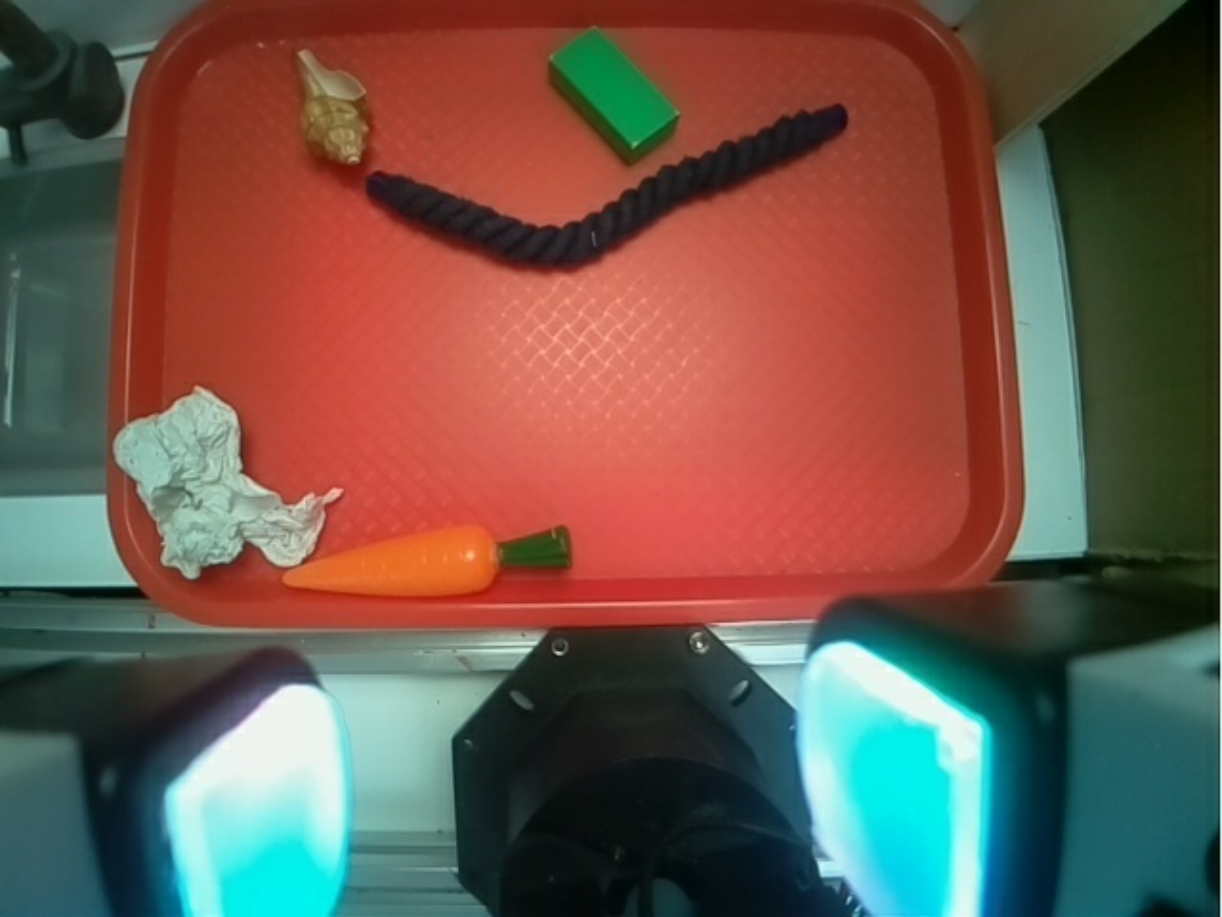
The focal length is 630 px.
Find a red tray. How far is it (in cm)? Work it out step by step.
Pixel: (802, 438)
Edge pixels: (113, 314), (1011, 314)
Span in the image = 1011 − 113 = 898 px
Actual span ≈ 40.3 cm
Distance from the camera = focal length × actual span / span in the image = 630 × 40.3 / 898 = 28.3 cm
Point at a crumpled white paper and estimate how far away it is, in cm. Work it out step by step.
Pixel: (197, 482)
Edge pixels: (123, 429), (301, 564)
Span in the image = √((301 − 123)² + (564 − 429)²) = 223 px
Actual span ≈ 9.1 cm
Distance from the camera = focal length × actual span / span in the image = 630 × 9.1 / 223 = 25.7 cm
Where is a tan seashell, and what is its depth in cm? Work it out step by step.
Pixel: (335, 109)
Edge pixels: (301, 109), (364, 105)
Span in the image = √((364 − 301)² + (109 − 105)²) = 63 px
Actual span ≈ 2.7 cm
Distance from the camera = focal length × actual span / span in the image = 630 × 2.7 / 63 = 27.0 cm
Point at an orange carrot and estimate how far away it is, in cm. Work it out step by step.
Pixel: (411, 562)
Edge pixels: (284, 574), (572, 553)
Span in the image = √((572 − 284)² + (574 − 553)²) = 289 px
Actual span ≈ 12.4 cm
Distance from the camera = focal length × actual span / span in the image = 630 × 12.4 / 289 = 27.0 cm
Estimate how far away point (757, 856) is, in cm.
18.7
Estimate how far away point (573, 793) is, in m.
0.195
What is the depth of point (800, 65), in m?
0.294
